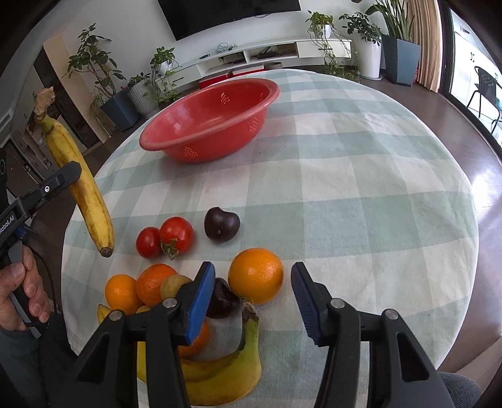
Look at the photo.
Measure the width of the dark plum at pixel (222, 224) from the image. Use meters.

0.030 m

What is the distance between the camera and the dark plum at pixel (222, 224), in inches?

The depth is 6.0 in.

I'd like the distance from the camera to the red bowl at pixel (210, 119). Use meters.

About 0.289 m.

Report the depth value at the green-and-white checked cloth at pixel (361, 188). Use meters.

Maybe 0.156 m.

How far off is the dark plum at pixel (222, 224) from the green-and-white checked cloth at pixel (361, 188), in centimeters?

Somewhere around 12.9 cm.

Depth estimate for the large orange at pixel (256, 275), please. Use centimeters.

I'd say 11.3 cm.

